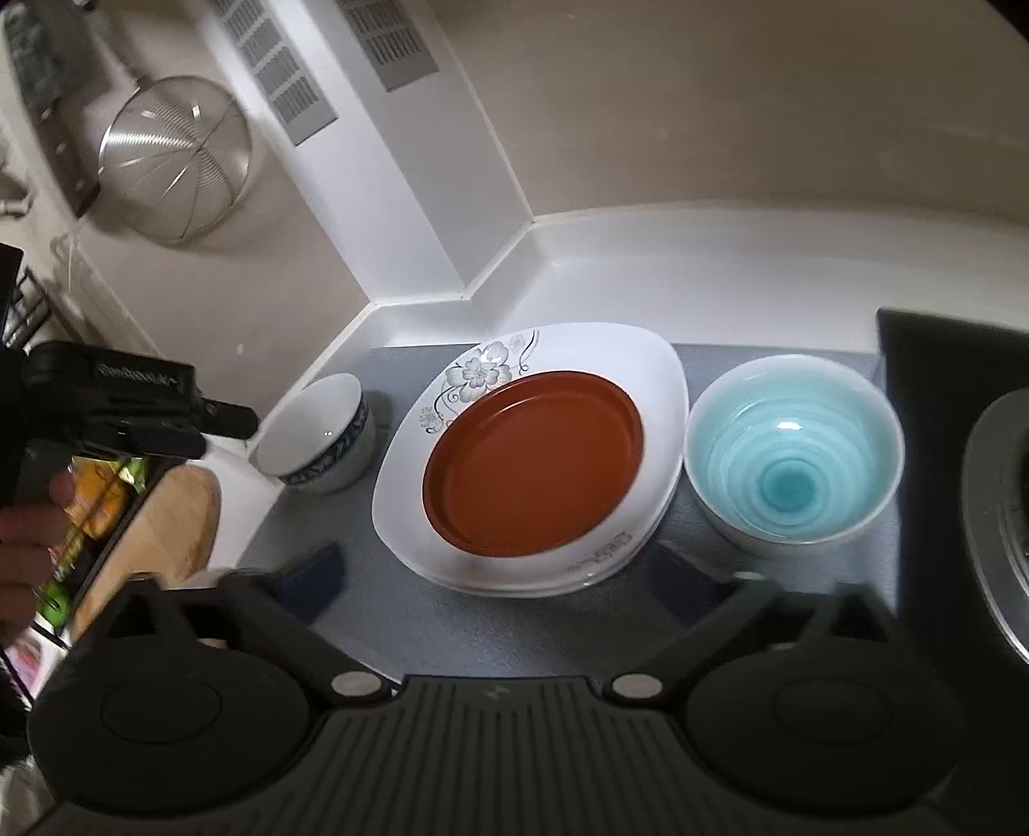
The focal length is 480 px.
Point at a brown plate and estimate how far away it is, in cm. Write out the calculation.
Location: (527, 471)
Edge pixels: (428, 518), (637, 413)
Apparent size = √((637 − 428)² + (518 − 413)²) = 234 px
Real size ≈ 15.0 cm
Distance from the camera = focal length × real size ÷ apparent size = 480 × 15.0 ÷ 234 = 30.8 cm
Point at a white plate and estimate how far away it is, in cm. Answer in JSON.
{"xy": [634, 358], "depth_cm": 31.8}
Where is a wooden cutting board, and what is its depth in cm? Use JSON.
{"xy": [169, 538], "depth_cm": 47.9}
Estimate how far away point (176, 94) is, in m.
0.268
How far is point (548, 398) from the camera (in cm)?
35.4
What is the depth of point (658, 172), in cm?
39.9
